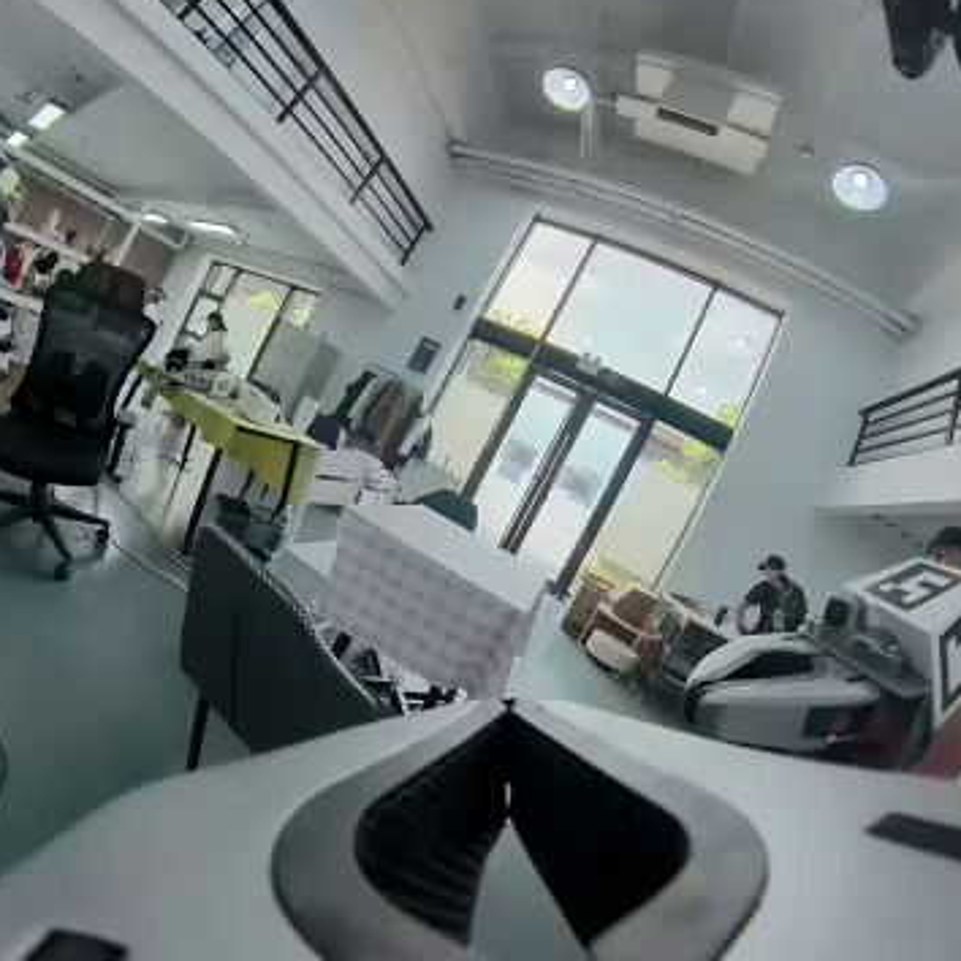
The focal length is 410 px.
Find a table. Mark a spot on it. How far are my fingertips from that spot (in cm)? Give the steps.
Where the fingertips would meet: pixel (537, 694), depth ≈ 11.0 cm
Table: pixel (430, 598), depth ≈ 125.8 cm
Forward = object depth - fingertip depth = 125.8 - 11.0 = 114.8 cm
Right of the fingertips ≈ -25.5 cm
Down from the fingertips ≈ 23.9 cm
Distance = sqrt(forward^2 + right^2 + down^2) = sqrt(114.8^2 + (-25.5)^2 + 23.9^2) = 120.0 cm
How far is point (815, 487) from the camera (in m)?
4.102
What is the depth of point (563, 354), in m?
4.929
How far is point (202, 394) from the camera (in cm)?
184.9
